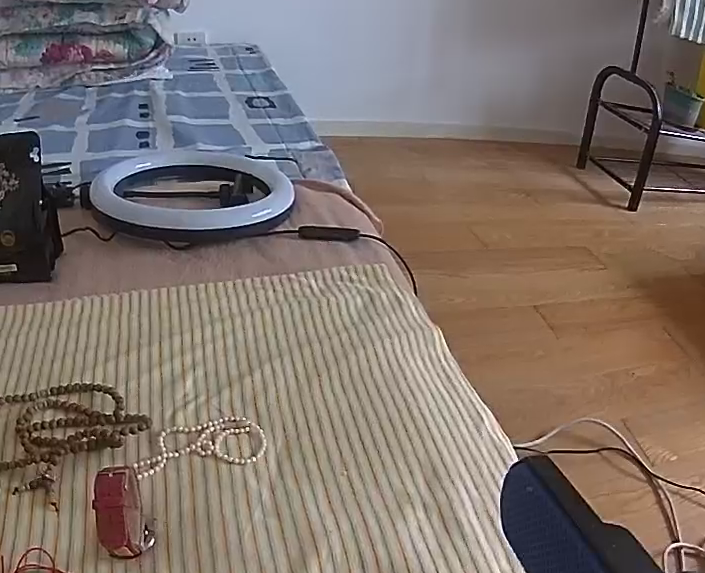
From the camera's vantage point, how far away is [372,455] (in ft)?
1.453

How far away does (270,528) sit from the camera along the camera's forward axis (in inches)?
14.77

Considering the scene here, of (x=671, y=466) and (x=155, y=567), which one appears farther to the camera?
(x=671, y=466)

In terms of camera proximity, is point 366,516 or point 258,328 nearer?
point 366,516

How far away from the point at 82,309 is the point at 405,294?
0.317 m

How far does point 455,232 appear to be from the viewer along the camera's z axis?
1493 millimetres

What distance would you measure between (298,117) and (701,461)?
962 mm

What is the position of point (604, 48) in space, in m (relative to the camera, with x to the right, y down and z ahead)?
(0.958, -0.849, 2.017)

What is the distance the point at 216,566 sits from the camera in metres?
0.345

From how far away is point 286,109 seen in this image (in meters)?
1.164

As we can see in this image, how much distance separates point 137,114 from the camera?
1067mm

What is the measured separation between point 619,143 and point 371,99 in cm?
100.5

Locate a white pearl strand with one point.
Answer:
(212, 443)

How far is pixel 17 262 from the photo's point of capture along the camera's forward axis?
1.798 ft

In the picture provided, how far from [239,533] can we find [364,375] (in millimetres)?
184

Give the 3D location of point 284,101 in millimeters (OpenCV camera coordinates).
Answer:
(-132, -379, 1220)

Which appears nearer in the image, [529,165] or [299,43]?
[299,43]

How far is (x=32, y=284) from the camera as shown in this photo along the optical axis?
22.14 inches

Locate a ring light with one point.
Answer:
(192, 193)

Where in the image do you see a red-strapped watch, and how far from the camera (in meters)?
(122, 513), 0.317 meters
